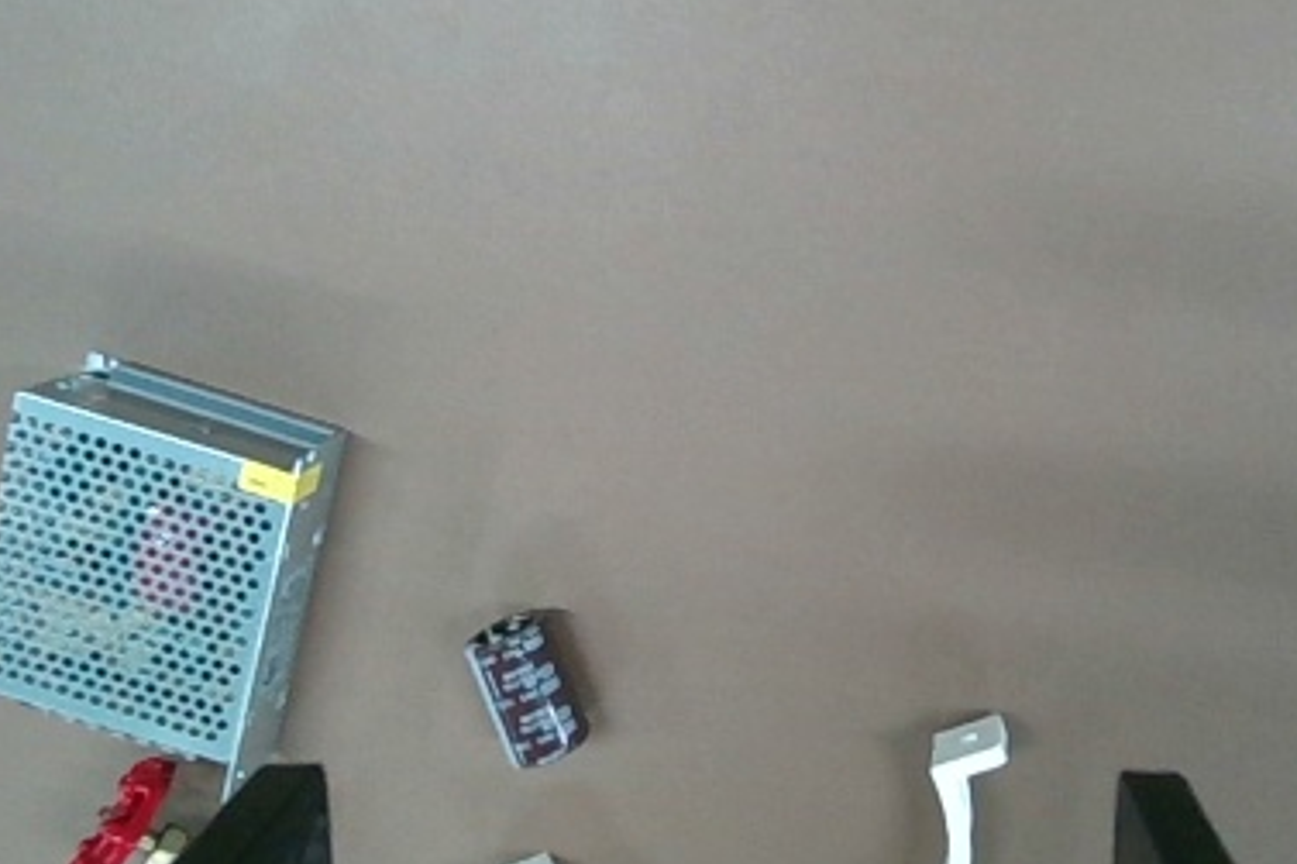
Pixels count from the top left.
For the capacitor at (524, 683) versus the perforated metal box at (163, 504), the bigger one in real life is the perforated metal box.
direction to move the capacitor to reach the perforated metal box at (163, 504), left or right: left
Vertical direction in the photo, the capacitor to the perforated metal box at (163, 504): up.
